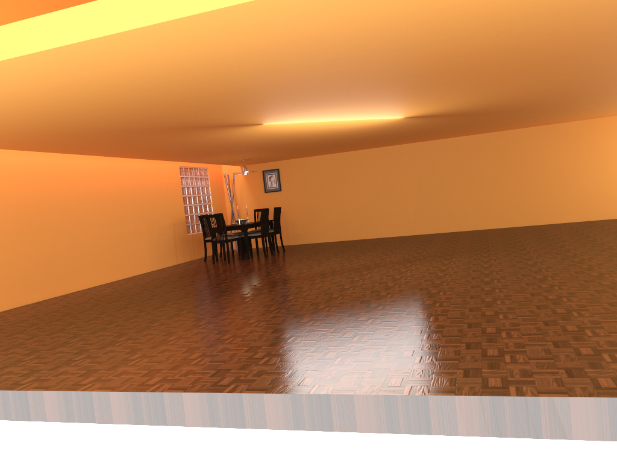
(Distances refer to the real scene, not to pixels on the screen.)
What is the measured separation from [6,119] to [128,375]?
7.94 ft

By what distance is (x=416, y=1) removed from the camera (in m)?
2.50

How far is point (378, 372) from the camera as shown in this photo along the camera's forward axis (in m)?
2.54

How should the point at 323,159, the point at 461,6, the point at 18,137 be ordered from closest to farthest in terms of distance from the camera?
1. the point at 461,6
2. the point at 18,137
3. the point at 323,159

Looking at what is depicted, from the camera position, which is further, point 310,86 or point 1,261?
point 1,261

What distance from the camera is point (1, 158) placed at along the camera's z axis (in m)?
6.02

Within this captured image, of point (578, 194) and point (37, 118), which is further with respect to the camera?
point (578, 194)

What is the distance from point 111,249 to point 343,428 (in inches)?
243

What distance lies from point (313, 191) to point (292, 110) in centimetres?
554

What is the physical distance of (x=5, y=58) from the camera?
8.85 ft

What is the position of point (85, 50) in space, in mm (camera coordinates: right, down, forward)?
(-1127, -911, 2697)

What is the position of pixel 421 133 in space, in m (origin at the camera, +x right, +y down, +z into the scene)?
(1.78, -1.54, 8.40)

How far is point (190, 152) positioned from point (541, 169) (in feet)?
19.6

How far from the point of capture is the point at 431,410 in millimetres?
2189

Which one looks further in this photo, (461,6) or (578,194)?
(578,194)

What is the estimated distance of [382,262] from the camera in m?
6.57

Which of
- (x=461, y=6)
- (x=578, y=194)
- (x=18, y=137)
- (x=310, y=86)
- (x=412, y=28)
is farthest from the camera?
(x=578, y=194)

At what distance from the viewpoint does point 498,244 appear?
7.16m

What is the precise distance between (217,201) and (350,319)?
24.9 ft

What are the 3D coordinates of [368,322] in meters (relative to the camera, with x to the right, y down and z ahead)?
(0.40, 0.61, 3.54)

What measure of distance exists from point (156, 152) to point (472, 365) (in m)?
5.78

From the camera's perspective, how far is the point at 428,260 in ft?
20.8

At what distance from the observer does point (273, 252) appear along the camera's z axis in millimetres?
9621
